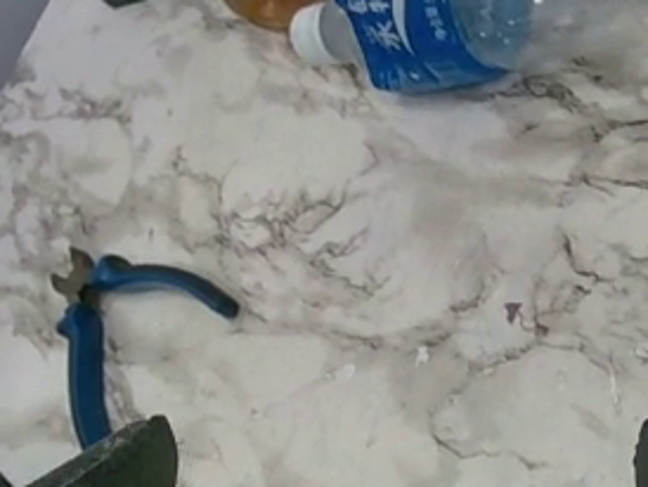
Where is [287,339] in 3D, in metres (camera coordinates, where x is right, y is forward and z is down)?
(-0.017, 0.455, 0.047)

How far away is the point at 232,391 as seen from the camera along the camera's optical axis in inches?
18.38

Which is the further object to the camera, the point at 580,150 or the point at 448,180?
the point at 448,180

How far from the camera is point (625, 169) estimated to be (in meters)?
0.37

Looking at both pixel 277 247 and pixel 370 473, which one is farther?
pixel 277 247

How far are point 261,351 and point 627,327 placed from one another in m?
0.19

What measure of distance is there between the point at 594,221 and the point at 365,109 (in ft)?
0.51

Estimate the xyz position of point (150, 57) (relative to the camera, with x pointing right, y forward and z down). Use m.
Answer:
(-0.111, 0.632, -0.120)

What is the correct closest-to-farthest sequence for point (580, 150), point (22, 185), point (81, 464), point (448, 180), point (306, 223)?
point (81, 464), point (580, 150), point (448, 180), point (306, 223), point (22, 185)

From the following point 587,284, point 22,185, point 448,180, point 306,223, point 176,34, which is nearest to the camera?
point 587,284

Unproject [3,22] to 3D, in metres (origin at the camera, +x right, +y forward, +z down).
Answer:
(-0.253, 0.789, -0.175)

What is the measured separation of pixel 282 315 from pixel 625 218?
0.18 m

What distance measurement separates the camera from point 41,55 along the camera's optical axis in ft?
2.40

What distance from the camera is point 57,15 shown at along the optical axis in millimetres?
739

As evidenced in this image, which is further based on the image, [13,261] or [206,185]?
[13,261]

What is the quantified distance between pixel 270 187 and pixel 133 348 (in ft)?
0.39

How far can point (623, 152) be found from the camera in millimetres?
372

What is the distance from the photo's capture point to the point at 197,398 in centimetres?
48.0

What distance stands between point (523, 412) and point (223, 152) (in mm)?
259

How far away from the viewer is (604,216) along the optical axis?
36.7 cm

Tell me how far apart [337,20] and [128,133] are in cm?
20.3

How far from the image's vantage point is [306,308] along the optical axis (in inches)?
17.90

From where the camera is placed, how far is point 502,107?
42.3 cm
